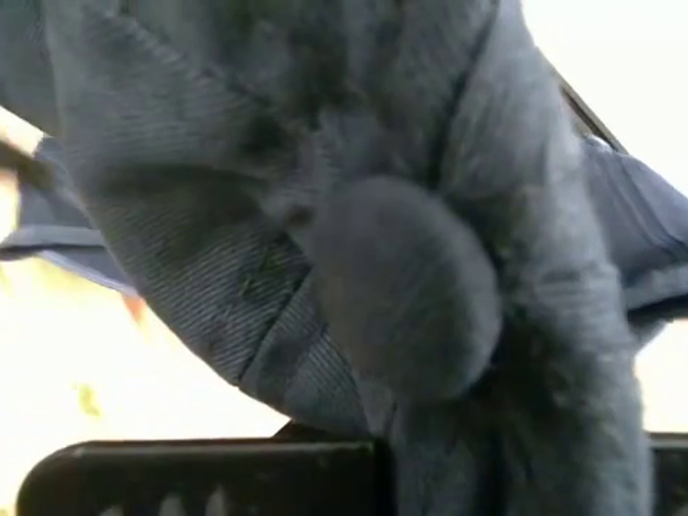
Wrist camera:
The camera depth at the bunched cloth at x=396, y=310 is 58 millimetres.
The photo places pixel x=677, y=221 at a depth of 252 millimetres.
Between pixel x=53, y=204 and pixel x=384, y=192, the lens is nearest to pixel x=384, y=192.
Relative to pixel x=132, y=36, pixel x=657, y=62 is further back by 331 millimetres.
The photo places pixel x=191, y=154 at a depth of 72 millimetres.
